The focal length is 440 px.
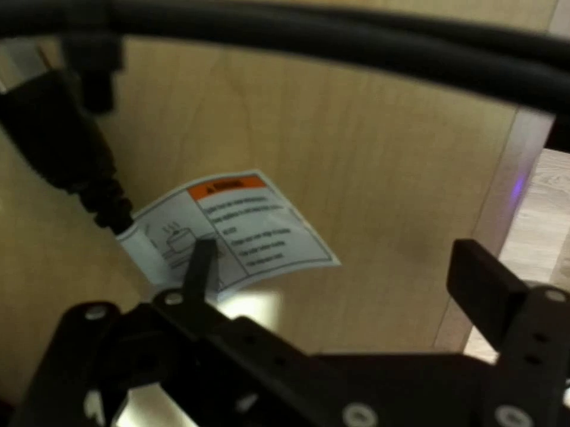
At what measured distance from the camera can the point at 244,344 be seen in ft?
0.293

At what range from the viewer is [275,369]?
8.3 cm

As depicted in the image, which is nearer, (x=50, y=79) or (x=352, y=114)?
(x=50, y=79)

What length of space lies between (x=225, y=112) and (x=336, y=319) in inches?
3.67

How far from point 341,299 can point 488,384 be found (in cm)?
9.7

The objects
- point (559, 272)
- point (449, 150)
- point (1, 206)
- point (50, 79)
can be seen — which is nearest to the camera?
point (50, 79)

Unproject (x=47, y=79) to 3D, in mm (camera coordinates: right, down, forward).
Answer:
(-66, -38, 117)

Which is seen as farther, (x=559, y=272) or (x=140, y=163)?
(x=559, y=272)

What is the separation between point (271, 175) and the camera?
15.4 cm

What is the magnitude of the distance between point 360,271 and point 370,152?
47mm

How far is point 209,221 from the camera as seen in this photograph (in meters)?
0.148

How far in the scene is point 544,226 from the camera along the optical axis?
3.858 ft

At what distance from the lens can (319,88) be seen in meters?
0.148

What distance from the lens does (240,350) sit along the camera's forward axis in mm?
87

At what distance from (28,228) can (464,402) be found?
13.7 cm

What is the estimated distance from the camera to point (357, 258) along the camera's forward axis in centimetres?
17.1

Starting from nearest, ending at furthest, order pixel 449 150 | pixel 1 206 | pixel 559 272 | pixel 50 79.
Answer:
pixel 50 79, pixel 1 206, pixel 449 150, pixel 559 272

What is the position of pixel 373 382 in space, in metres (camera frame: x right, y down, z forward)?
(0.018, 0.034, 0.088)

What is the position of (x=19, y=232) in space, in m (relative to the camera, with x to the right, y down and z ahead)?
(-0.090, 0.006, 0.142)

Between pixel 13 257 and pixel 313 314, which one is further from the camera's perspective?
pixel 313 314

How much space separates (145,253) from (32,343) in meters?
0.058

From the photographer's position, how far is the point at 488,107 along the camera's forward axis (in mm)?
162
